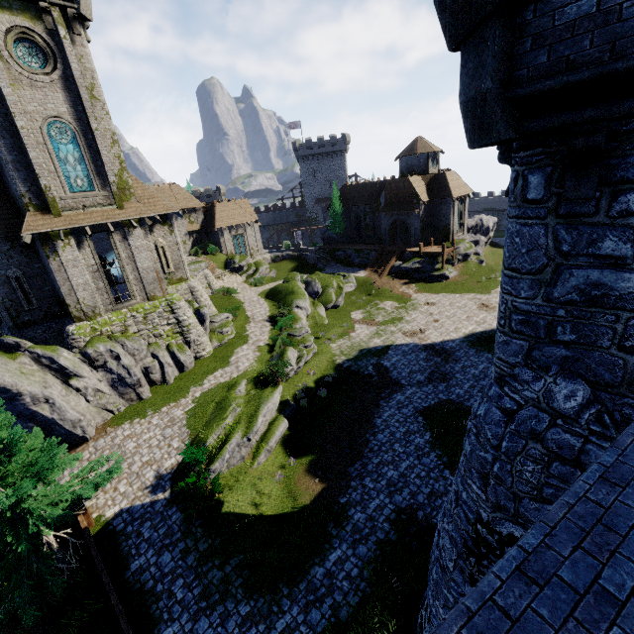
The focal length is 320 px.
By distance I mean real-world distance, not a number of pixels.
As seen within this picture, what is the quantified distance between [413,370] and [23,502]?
70.4 ft

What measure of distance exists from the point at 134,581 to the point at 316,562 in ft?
23.2

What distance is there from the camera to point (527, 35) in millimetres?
3625

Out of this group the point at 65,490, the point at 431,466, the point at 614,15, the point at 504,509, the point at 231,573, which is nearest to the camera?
the point at 614,15

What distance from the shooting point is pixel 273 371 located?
21000mm

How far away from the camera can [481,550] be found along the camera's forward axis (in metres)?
6.39

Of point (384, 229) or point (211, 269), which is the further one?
point (384, 229)

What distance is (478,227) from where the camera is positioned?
47.5 meters

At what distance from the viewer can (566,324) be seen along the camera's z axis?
4.78 meters

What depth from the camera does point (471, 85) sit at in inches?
169

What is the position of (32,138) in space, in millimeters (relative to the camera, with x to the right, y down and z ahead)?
(-15316, -9616, 17047)

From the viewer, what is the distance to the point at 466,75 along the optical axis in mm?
4383

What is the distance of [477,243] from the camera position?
44438 millimetres

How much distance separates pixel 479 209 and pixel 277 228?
45798 mm

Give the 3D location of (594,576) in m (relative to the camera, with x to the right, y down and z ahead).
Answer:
(2.25, 2.09, 2.56)

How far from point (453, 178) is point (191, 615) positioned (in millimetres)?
49149

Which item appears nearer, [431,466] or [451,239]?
[431,466]

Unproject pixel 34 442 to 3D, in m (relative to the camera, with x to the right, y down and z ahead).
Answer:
(-10.36, 4.59, 11.61)

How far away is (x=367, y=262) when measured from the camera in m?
45.0

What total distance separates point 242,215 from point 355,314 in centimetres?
2462

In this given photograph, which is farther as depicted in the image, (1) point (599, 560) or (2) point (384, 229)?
(2) point (384, 229)

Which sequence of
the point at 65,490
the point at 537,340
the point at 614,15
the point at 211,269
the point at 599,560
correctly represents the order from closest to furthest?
1. the point at 599,560
2. the point at 614,15
3. the point at 537,340
4. the point at 65,490
5. the point at 211,269

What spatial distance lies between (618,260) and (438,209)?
43.5 metres
